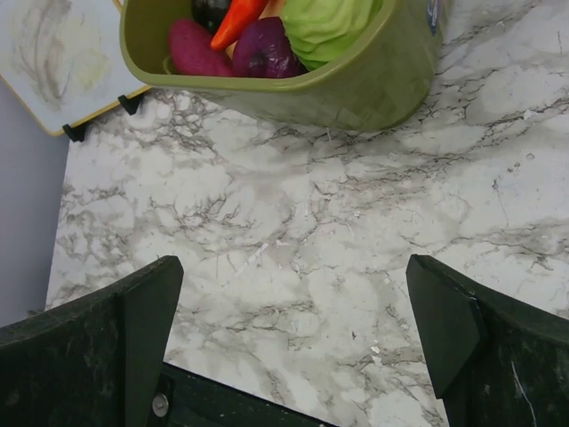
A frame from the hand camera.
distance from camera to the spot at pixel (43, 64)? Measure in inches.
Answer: It's about 24.1 in away.
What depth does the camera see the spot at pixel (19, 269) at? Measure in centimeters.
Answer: 70.1 cm from the camera.
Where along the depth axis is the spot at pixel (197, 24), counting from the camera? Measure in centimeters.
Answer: About 37.9 cm.
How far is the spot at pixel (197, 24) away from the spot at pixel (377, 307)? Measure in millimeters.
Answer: My estimate is 325 mm.
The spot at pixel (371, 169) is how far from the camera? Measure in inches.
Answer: The spot at pixel (371, 169) sits about 15.4 in away.
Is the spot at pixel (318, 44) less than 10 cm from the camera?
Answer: no
